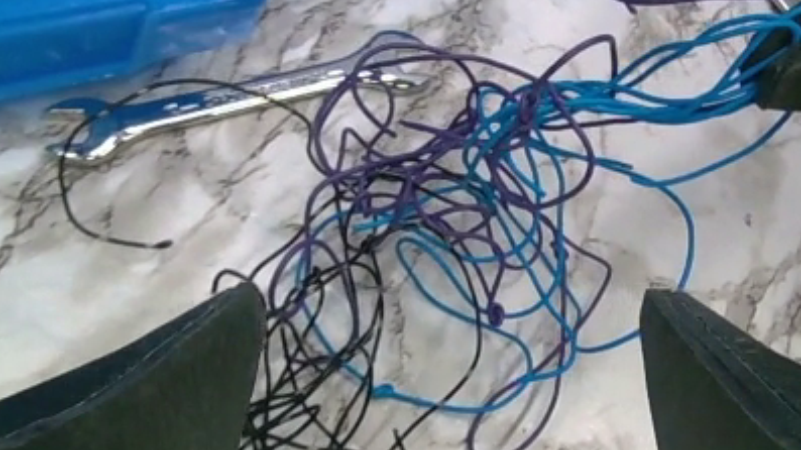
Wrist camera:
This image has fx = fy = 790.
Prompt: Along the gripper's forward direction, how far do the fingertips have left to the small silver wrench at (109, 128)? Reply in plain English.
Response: For the fingertips to be even with the small silver wrench at (109, 128), the arm must advance 0.115 meters.

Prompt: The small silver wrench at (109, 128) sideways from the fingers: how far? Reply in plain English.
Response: The off-center distance of the small silver wrench at (109, 128) from the gripper centerline is 0.124 meters to the left.

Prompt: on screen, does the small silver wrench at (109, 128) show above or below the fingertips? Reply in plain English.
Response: The small silver wrench at (109, 128) appears above the fingertips in the shot.

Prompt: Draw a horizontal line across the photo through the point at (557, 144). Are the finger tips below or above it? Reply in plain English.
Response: In the photo, the finger tips are below the point at (557, 144).

